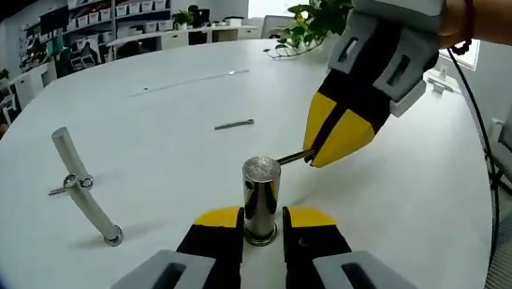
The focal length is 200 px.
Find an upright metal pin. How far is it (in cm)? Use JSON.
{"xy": [262, 190], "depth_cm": 9.2}
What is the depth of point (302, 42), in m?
0.630
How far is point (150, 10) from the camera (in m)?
3.834
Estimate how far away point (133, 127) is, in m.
0.242
